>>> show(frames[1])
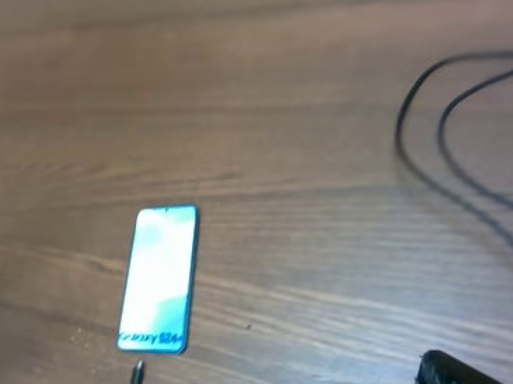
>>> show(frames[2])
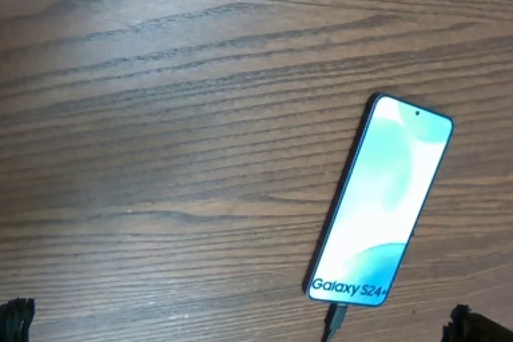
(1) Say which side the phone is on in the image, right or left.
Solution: right
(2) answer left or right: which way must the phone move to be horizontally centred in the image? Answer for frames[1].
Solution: right
